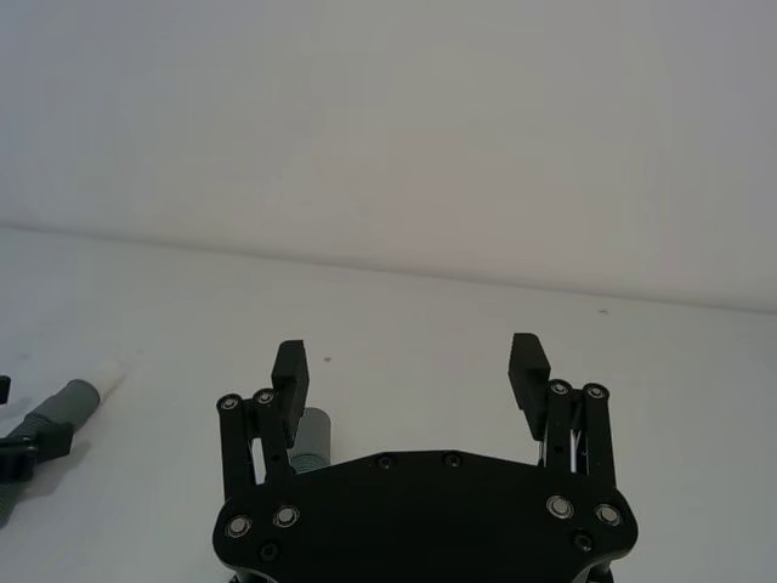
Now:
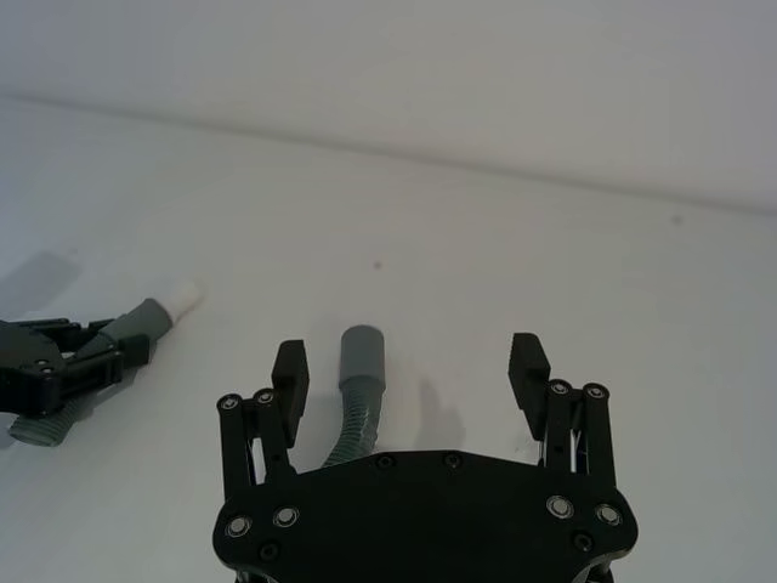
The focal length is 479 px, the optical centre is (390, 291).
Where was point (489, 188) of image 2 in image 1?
[431, 264]
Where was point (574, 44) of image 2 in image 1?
[490, 134]
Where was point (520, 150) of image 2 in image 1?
[455, 227]
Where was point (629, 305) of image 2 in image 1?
[568, 360]
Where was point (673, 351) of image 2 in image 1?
[612, 399]
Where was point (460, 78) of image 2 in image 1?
[395, 166]
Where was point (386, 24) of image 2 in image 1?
[326, 124]
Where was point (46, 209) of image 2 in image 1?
out of view
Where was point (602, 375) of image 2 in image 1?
hidden
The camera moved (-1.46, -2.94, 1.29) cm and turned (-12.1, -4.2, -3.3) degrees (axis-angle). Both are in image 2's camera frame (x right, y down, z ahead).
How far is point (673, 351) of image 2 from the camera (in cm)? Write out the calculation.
Match in image 1: (612, 399)
Lens distortion: small
Without the rotation = (612, 399) rotated by (12.1, 4.2, 3.3) degrees = (645, 312)
Parallax in y = 312 − 351 = -39 px
Pixels from centre = 312 − 291 = 21 px
Depth = (focal length × move down − pixels from centre × move ahead) / parallax = (479 × (-2.94) − 21 × 1.29) / (-39) = (-1408.26 − 27.09) / (-39) = -1435.35 / (-39) = 36.8 cm
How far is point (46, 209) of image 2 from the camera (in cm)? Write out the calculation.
Match in image 1: out of view, so can't triangulate
Depth ≈ 46.2 cm
